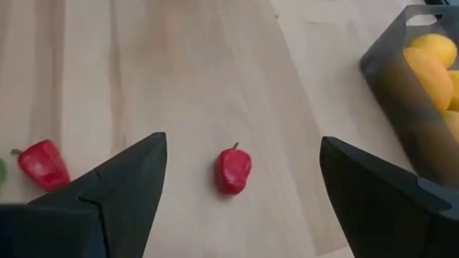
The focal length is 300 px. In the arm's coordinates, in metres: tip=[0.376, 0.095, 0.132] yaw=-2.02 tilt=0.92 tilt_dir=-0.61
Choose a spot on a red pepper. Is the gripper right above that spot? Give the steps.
Red pepper: at (41, 165)
Going straight down, the gripper lands at: (193, 213)
Error right in the image ≈ -0.108 m
Error up in the image ≈ 0.021 m
Image right, in the arm's axes = (cos(yaw), sin(yaw)) = (cos(-2.02), sin(-2.02)) = (-0.434, -0.901)
Image up, in the arm's axes = (-sin(yaw), cos(yaw)) = (0.901, -0.434)
Move = error right * image right + error up * image up = -0.108 * (-0.434, -0.901) + 0.021 * (0.901, -0.434) = (0.066, 0.088) m
New position = tip + move = (0.376, 0.095) + (0.066, 0.088) = (0.442, 0.183) m
Length of the move = sqrt(0.066^2 + 0.088^2) = 0.110 m
Lined up (within 0.02 m)? 0.110 >= 0.02, so no
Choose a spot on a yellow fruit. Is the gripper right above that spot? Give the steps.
Yellow fruit: at (433, 43)
Going straight down, the gripper lands at: (193, 213)
Error right in the image ≈ 0.272 m
Error up in the image ≈ 0.194 m
Image right, in the arm's axes = (cos(yaw), sin(yaw)) = (cos(-2.02), sin(-2.02)) = (-0.434, -0.901)
Image up, in the arm's axes = (-sin(yaw), cos(yaw)) = (0.901, -0.434)
Move = error right * image right + error up * image up = 0.272 * (-0.434, -0.901) + 0.194 * (0.901, -0.434) = (0.057, -0.329) m
New position = tip + move = (0.376, 0.095) + (0.057, -0.329) = (0.433, -0.234) m
Length of the move = sqrt(0.057^2 + (-0.329)^2) = 0.334 m
Lined up (within 0.02 m)? 0.334 >= 0.02, so no
